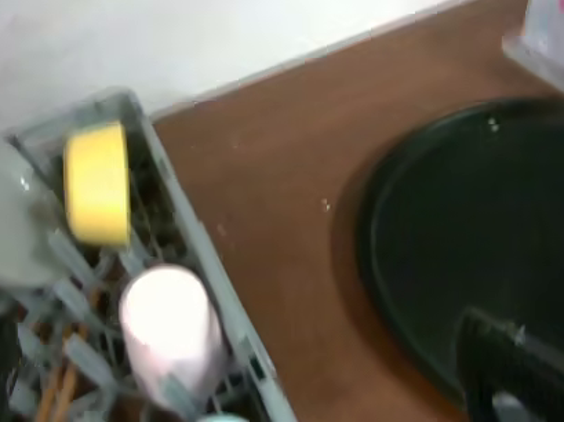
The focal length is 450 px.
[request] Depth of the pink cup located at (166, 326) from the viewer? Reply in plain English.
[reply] The camera sees the pink cup located at (166, 326) at a depth of 280mm.
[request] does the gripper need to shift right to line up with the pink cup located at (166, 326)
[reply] No.
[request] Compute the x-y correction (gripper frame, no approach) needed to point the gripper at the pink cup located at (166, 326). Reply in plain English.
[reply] To line the gripper up with the pink cup located at (166, 326) in its own frame, it should move 45mm left and 136mm down.
